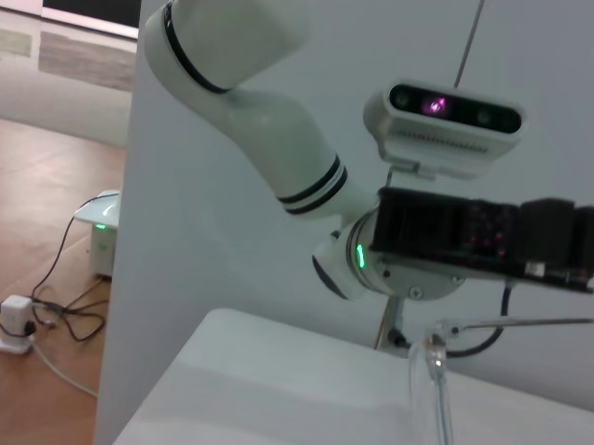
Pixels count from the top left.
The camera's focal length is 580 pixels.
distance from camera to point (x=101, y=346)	71.0 in
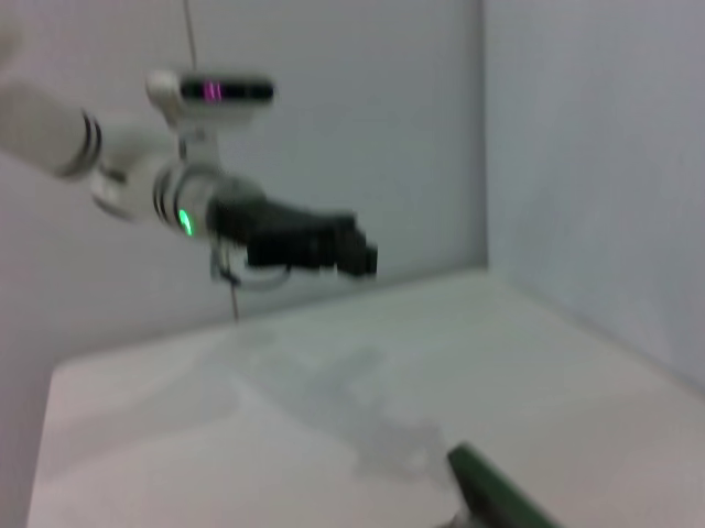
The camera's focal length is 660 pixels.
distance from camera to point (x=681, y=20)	21.6 in
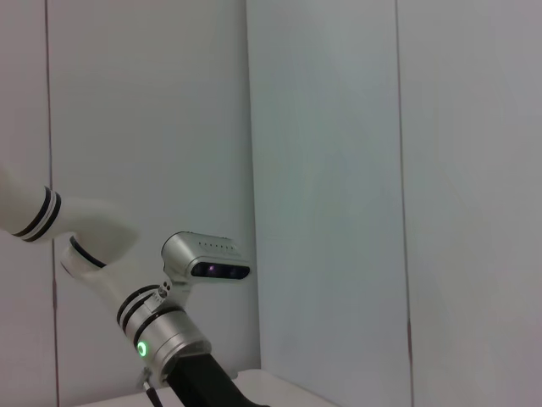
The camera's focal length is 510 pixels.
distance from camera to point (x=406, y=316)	25.8 in
